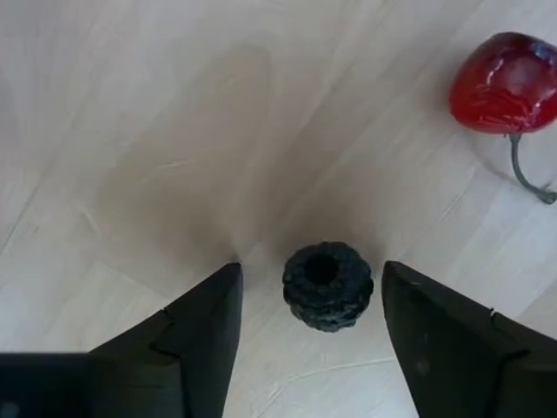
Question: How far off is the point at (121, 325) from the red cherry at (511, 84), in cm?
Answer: Roughly 12.0 cm.

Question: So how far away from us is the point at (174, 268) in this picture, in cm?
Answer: Close to 10.7 cm.

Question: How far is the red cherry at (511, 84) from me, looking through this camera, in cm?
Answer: I'd estimate 8.3 cm.

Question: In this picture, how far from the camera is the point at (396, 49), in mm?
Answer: Around 95 mm.

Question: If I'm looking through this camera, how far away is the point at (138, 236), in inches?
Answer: The point at (138, 236) sits about 4.1 in away.

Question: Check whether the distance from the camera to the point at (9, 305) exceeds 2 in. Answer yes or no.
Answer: yes

